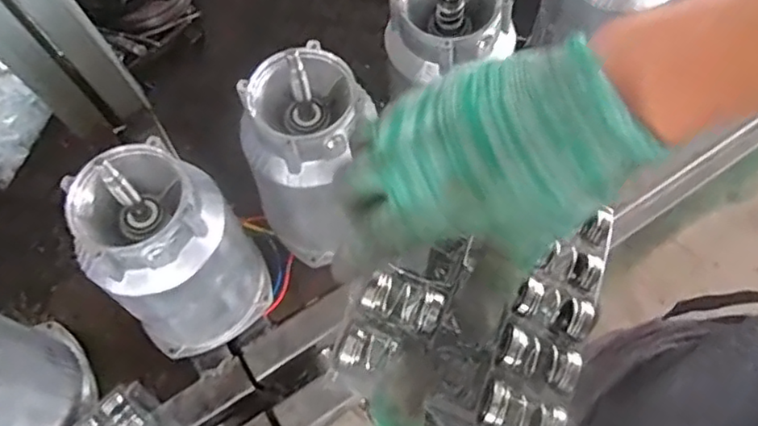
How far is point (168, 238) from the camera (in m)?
0.490
